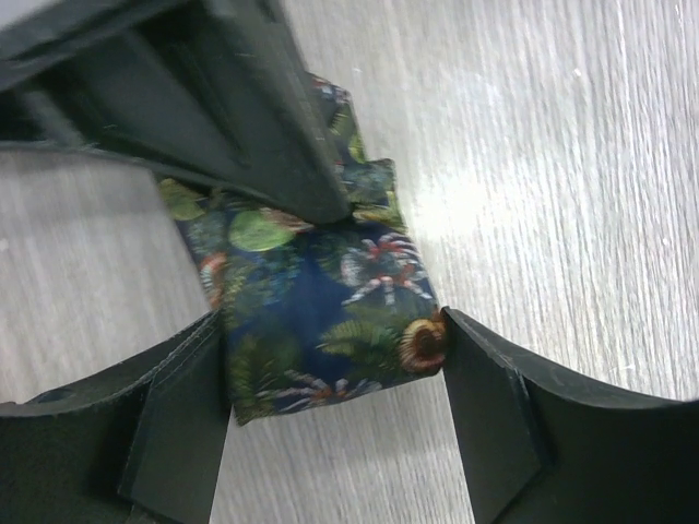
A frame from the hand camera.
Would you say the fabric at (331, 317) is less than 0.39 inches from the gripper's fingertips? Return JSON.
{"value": false}
